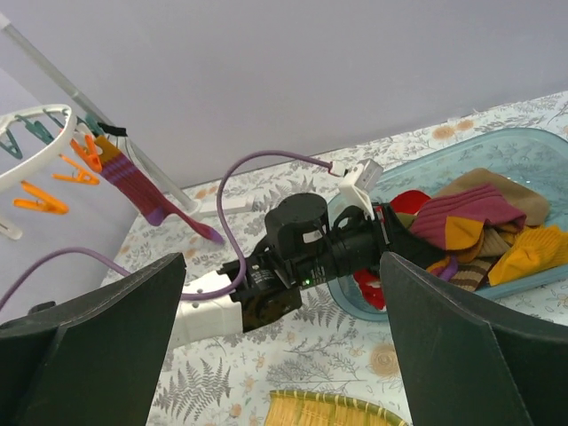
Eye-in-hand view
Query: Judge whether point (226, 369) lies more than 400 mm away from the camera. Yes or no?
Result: yes
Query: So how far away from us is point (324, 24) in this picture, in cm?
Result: approx. 61.4 cm
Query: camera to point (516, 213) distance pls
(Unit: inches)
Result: approx. 16.7 in
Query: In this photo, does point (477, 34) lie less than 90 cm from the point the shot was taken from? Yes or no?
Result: yes
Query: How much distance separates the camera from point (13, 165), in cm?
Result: approx. 80.5 cm
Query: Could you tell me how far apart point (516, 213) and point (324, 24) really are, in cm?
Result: approx. 44.2 cm
